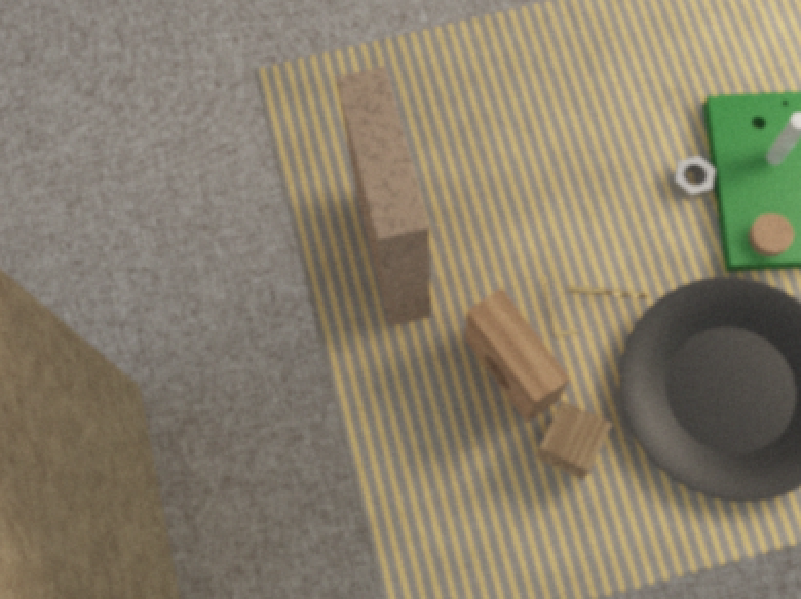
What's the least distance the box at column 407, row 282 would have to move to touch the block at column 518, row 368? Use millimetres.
34 mm
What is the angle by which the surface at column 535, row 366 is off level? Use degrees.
0 deg
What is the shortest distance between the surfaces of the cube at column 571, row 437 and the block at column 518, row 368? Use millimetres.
6 mm
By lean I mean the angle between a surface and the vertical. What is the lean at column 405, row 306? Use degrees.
0 deg
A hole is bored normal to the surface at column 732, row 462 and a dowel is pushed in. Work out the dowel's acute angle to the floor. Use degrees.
69 deg
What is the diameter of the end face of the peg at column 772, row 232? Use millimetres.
35 mm
